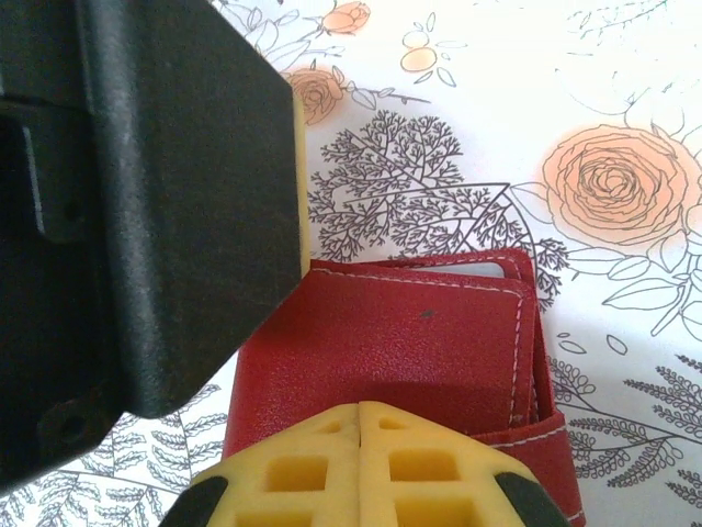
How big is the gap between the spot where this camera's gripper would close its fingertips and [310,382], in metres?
0.015

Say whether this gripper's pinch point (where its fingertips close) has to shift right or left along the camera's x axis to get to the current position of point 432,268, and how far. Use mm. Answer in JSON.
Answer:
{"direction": "right", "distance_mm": 19}

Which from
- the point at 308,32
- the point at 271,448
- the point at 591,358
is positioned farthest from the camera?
the point at 308,32

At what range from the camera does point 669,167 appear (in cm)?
10.9

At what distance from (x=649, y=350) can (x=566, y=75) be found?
81mm

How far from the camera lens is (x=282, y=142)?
0.078 m

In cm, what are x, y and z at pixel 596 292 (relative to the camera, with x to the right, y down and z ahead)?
(5.8, 0.7, 10.2)

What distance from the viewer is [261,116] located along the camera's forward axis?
72 millimetres

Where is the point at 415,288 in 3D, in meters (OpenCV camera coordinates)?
(0.015, 0.006, 0.103)

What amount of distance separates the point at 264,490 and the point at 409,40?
138 mm

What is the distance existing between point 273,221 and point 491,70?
0.310ft

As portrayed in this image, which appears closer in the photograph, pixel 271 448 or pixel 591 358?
pixel 271 448

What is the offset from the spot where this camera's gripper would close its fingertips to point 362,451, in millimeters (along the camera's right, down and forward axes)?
(0, -5, -23)

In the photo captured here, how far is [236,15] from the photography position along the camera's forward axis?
16.5cm

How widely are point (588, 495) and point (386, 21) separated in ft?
0.492

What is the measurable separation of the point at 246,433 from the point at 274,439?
3.0 cm

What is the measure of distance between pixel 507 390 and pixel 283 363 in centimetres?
5.1

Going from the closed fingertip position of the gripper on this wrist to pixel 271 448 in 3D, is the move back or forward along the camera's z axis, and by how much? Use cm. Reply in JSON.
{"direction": "back", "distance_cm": 2.2}

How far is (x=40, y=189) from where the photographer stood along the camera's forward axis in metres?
0.044

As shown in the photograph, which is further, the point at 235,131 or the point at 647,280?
the point at 647,280

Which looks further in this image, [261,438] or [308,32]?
[308,32]

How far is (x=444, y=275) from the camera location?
10.3cm

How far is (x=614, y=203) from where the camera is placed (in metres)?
0.109

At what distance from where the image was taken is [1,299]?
4.4cm

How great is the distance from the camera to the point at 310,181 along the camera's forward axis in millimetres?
130

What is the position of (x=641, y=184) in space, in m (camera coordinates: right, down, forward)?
(0.074, -0.020, 0.109)

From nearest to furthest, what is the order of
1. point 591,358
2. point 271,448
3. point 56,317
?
1. point 56,317
2. point 271,448
3. point 591,358
